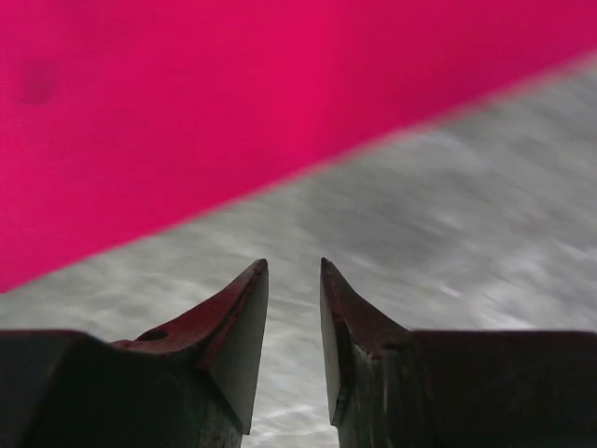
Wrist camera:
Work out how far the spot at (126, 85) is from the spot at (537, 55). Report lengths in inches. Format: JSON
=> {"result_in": 6.1}
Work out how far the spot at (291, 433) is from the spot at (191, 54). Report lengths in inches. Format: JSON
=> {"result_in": 10.6}
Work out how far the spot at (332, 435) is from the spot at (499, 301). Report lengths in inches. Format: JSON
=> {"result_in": 5.5}
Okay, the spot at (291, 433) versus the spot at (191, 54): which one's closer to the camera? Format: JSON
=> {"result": "spot at (191, 54)"}
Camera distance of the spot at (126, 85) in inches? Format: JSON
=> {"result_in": 5.9}
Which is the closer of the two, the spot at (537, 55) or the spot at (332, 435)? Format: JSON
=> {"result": "spot at (332, 435)"}
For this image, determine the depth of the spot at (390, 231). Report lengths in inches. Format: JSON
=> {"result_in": 6.7}
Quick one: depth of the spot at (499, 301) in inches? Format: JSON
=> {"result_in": 7.2}
